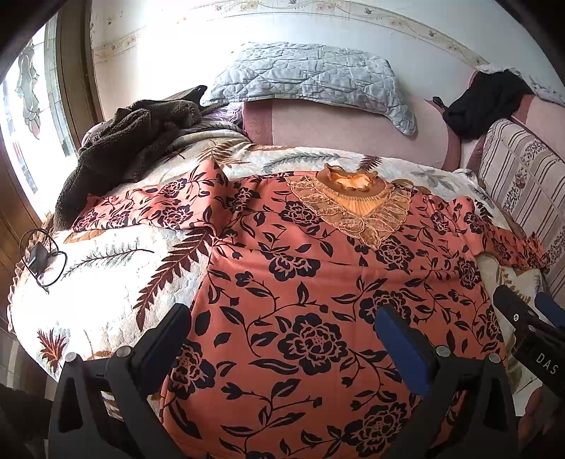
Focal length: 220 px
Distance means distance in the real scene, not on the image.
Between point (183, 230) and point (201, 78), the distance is 790mm.
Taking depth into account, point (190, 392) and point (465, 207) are 598mm apart.
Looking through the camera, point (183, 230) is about 341mm away.
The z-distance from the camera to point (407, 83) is 624mm.
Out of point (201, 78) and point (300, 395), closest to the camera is point (300, 395).
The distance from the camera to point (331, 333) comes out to 230mm.
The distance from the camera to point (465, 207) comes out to 357mm.
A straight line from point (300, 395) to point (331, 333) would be 81mm long.
